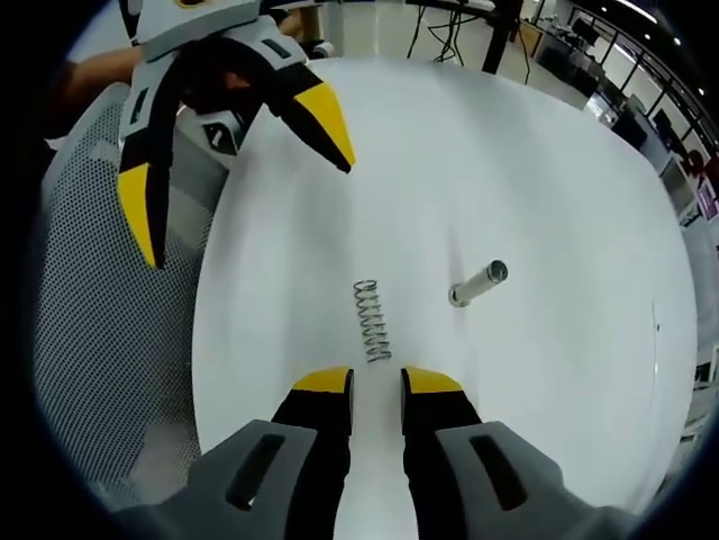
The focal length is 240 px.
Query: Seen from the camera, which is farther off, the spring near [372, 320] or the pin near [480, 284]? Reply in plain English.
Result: Of the spring near [372, 320] and the pin near [480, 284], the more remote from the camera is the spring.
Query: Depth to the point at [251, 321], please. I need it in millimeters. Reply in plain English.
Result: The camera sees the point at [251, 321] at a depth of 152 mm.
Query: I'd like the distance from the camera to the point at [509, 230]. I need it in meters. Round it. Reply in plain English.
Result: From where the picture was taken, the point at [509, 230] is about 0.18 m away.
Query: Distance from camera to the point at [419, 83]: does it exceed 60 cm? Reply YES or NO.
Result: NO
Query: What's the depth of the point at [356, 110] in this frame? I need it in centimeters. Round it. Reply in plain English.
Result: The camera is separated from the point at [356, 110] by 23 cm.
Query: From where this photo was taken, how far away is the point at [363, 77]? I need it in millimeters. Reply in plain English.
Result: The z-distance from the camera to the point at [363, 77] is 265 mm.
